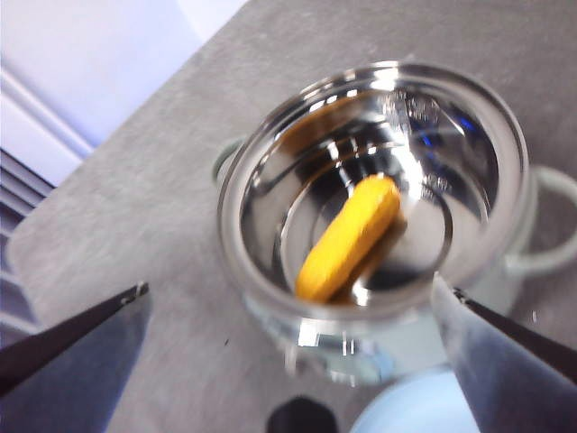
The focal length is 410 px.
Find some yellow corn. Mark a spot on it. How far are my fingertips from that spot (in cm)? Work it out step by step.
Where the fingertips would meet: at (295, 293), depth ≈ 13.4 cm
Yellow corn: at (351, 238), depth ≈ 33.9 cm
Ahead = object depth - fingertip depth = 33.9 - 13.4 = 20.5 cm
Right of the fingertips ≈ 4.6 cm
Down from the fingertips ≈ -0.6 cm
Total distance = √(ahead² + right² + down²) = √(20.5² + 4.6² + (-0.6)²) = 21.0 cm
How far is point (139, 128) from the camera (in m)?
0.72
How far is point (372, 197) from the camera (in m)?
0.35
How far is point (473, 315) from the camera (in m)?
0.11
